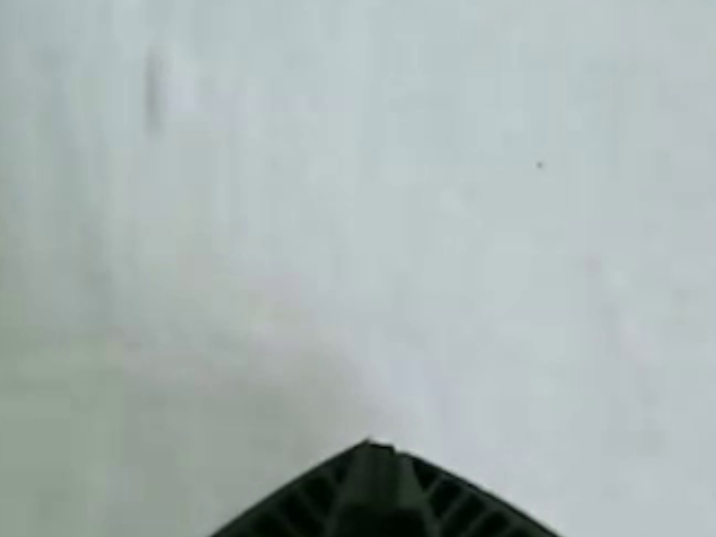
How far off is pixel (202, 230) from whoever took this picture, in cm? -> About 15.6 centimetres
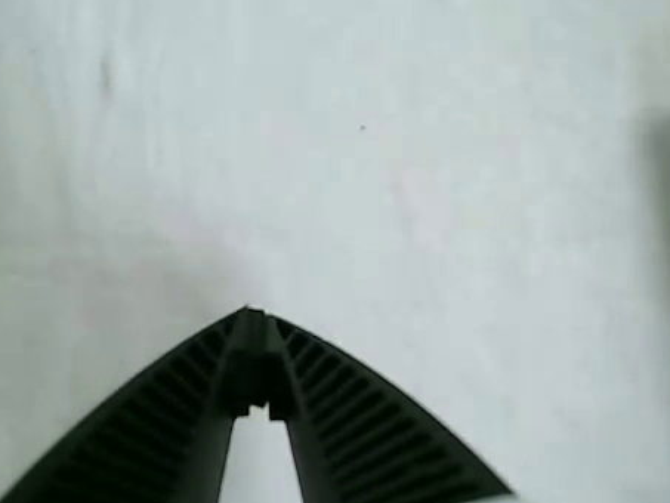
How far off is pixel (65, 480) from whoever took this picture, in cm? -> About 8.3 centimetres
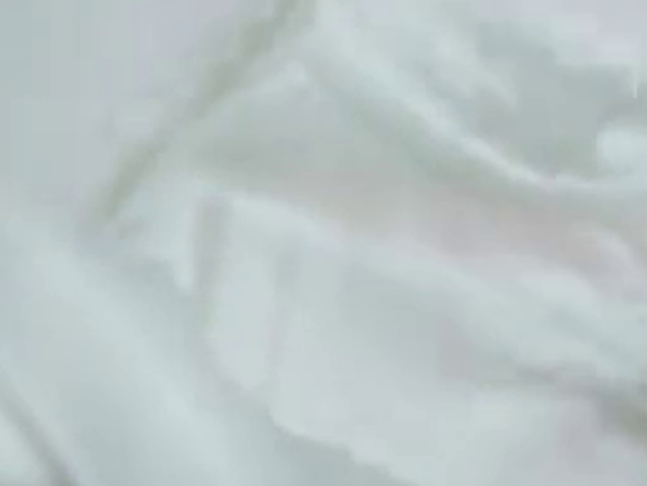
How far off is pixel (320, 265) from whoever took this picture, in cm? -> About 17.6 centimetres
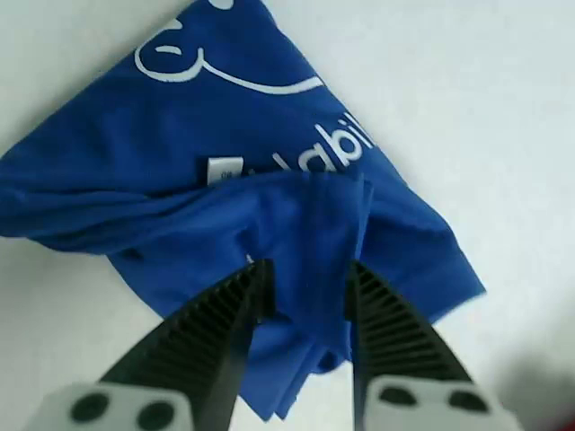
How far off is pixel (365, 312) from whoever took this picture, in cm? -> About 10.2 centimetres
